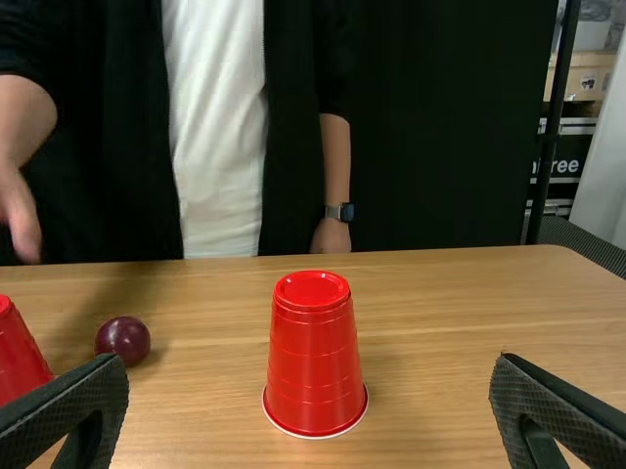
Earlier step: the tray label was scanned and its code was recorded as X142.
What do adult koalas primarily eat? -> Adult koalas primarily eat eucalyptus leaves.
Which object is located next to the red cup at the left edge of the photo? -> A dark reddish-purple ball is next to that cup.
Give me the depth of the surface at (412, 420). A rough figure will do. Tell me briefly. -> Around 32 cm.
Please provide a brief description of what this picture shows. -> A person in a black garment over a white shirt stands behind a wooden table holding red cups and a dark, round object, with gripper fingers visible at the lower edges.
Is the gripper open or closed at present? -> It is open.
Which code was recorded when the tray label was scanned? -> X142
